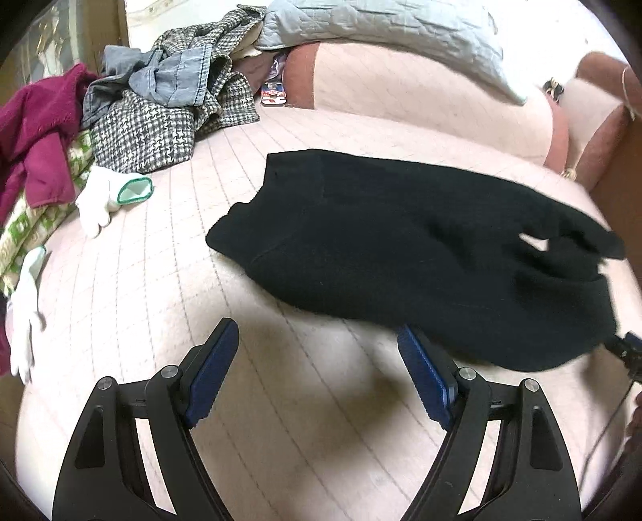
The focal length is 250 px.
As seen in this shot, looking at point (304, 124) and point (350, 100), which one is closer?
point (304, 124)

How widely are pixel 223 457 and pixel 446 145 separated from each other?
52.0 cm

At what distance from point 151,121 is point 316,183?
0.311 m

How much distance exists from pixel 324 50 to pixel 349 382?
653 millimetres

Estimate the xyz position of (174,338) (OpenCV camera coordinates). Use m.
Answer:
(-0.102, 0.054, 0.149)

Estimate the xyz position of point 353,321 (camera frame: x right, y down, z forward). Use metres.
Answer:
(0.025, 0.040, 0.166)

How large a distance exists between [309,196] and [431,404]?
20.5 centimetres

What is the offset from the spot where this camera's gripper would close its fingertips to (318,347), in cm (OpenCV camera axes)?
(0.1, 2.0, 2.1)

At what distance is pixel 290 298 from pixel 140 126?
385 millimetres

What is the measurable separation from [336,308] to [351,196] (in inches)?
4.75

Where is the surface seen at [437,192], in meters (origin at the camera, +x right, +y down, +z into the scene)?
(0.131, -0.077, 0.241)

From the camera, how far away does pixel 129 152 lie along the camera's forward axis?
0.287 m

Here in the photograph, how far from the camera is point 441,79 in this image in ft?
1.277

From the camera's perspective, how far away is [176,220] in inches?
9.17

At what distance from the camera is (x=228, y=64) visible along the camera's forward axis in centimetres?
34.1

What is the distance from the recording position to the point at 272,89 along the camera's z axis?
0.510m

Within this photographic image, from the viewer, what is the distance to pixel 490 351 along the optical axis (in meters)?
0.128

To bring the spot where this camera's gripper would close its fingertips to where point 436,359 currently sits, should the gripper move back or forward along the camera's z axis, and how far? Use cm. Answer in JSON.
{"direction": "back", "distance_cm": 5.0}

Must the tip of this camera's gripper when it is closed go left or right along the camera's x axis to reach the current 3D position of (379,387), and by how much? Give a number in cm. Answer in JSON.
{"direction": "right", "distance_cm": 3.8}

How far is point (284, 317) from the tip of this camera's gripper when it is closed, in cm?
4.2

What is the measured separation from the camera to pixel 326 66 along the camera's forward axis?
0.445m

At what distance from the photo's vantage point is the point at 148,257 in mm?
198

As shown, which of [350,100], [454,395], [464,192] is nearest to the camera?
[454,395]

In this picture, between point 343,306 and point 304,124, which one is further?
point 304,124

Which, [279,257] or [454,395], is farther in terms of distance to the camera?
[279,257]

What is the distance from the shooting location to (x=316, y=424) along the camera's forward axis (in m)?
0.118

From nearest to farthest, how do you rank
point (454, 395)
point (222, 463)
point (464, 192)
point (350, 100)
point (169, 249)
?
point (454, 395) < point (222, 463) < point (169, 249) < point (464, 192) < point (350, 100)
